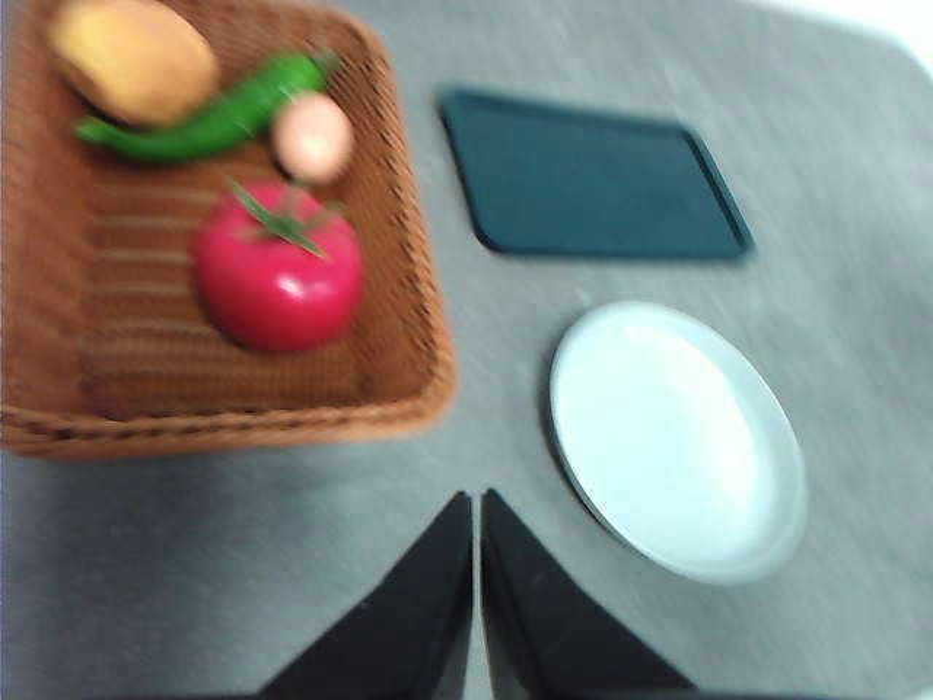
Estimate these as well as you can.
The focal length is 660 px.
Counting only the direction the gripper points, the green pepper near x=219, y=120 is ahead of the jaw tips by 29.6 cm.
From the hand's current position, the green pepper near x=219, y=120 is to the left.
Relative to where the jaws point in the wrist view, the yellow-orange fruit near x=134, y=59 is 9.1 cm up.
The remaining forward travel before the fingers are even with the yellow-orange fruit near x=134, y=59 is 25.1 cm.
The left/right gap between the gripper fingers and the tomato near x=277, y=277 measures 9.0 cm to the left.
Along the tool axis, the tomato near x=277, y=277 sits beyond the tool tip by 18.3 cm.
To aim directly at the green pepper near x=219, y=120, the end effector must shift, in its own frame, up.
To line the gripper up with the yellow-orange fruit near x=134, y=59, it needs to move 16.9 cm to the left.
